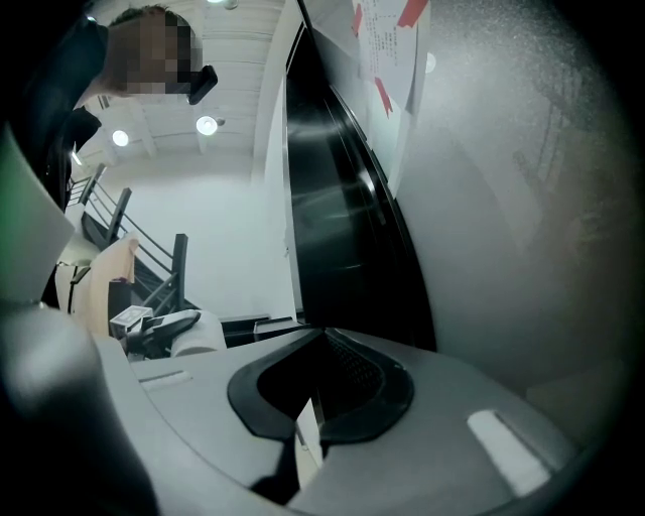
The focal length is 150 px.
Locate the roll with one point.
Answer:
(195,340)

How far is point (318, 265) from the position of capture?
1.103ft

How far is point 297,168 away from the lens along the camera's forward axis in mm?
397

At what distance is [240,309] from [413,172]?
11.661 feet

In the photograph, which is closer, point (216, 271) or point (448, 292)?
point (448, 292)

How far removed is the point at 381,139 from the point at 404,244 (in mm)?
302

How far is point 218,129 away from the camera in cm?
323.9

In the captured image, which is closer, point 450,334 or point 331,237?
point 450,334

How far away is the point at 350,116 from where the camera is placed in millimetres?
463

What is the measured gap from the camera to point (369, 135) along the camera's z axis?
39.6cm

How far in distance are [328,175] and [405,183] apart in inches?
8.82

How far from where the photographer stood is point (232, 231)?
10.940ft

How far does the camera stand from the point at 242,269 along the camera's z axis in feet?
10.38

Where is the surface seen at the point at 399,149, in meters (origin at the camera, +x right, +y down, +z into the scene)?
(0.186, -0.252, 0.309)

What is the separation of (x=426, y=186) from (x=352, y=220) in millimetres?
196

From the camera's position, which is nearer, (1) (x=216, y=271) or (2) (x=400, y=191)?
(2) (x=400, y=191)

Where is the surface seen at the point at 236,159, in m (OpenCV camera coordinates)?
(-2.723, -2.896, 3.942)

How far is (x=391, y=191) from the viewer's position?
350 mm
